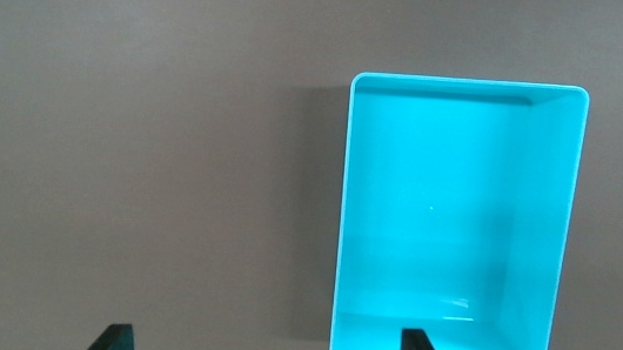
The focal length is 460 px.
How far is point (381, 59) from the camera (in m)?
0.547
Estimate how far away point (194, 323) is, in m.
0.610
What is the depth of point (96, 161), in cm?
57.5
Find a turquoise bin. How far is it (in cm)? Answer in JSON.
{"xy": [459, 180], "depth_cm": 57.0}
